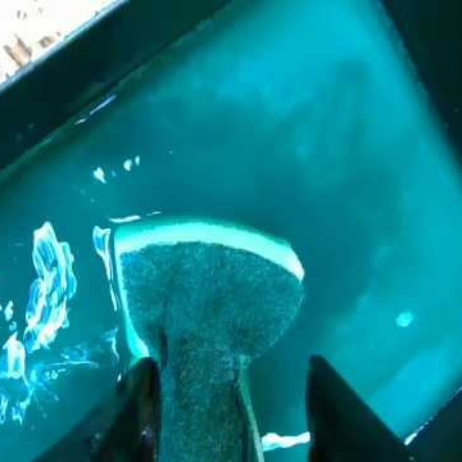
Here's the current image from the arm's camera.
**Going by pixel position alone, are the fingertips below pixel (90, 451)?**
No

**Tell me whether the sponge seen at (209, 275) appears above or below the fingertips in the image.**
Above

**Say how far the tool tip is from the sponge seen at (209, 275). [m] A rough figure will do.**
Around 0.03 m

